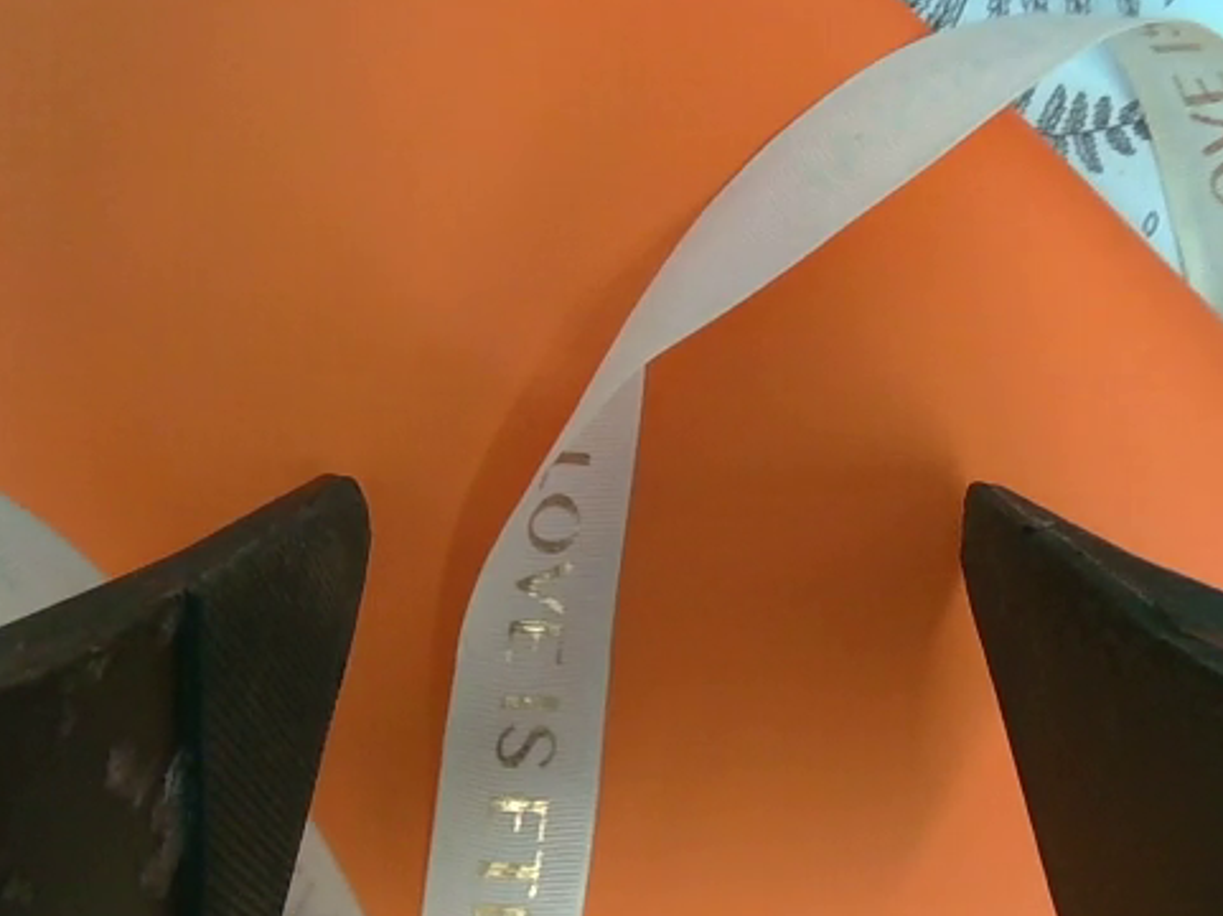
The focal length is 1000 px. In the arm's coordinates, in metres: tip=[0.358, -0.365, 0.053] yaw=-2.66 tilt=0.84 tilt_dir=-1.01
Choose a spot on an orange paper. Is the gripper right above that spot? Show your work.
Orange paper: at (319, 95)
Spot straight below the gripper: (659, 501)
Offset right in the picture ≈ -0.052 m
Offset up in the picture ≈ 0.062 m
Picture right, in the arm's axes = (cos(yaw), sin(yaw)) = (cos(-2.66), sin(-2.66)) = (-0.886, -0.463)
Picture up, in the arm's axes = (-sin(yaw), cos(yaw)) = (0.463, -0.886)
Move = offset right × picture right + offset up × picture up = -0.052 × (-0.886, -0.463) + 0.062 × (0.463, -0.886) = (0.075, -0.031) m
Goal = tip + move = (0.358, -0.365) + (0.075, -0.031) = (0.433, -0.396) m
Length of the move = √(0.075² + (-0.031)²) = 0.081 m
Lined up (within 0.02 m)? 0.081 ≥ 0.02, so no
